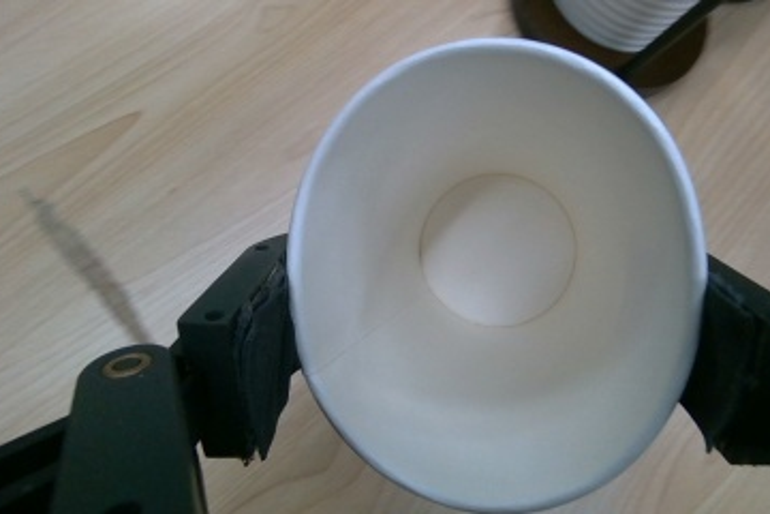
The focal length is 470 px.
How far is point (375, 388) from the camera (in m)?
0.092
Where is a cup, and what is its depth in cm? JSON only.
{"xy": [499, 268], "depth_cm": 14.1}
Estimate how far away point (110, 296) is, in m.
0.177
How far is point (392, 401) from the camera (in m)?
0.092
